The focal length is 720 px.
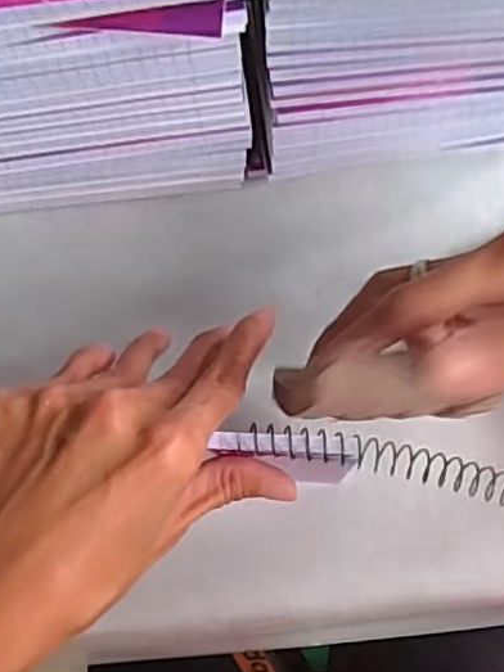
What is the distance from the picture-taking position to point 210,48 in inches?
12.43

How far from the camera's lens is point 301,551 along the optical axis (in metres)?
0.325

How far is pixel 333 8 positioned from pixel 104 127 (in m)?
0.104

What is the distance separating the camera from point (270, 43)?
323 mm

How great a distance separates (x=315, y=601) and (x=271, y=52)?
0.771 ft

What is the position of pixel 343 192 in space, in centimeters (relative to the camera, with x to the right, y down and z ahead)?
(4.6, -6.6, 38.7)

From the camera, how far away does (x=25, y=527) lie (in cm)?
22.0

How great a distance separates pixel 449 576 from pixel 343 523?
0.055 metres

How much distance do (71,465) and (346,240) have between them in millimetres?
201

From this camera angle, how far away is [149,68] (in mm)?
319

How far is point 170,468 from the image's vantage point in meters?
0.230

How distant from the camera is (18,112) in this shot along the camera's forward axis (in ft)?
1.075

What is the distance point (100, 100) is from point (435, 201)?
16.6 cm

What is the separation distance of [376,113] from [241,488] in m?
0.181

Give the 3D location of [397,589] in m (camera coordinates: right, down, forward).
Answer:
(0.069, 0.119, 0.323)

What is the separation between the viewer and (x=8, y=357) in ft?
1.249

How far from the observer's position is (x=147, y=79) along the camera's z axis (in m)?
0.323

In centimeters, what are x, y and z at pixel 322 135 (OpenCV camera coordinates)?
(3.1, -8.4, 35.3)
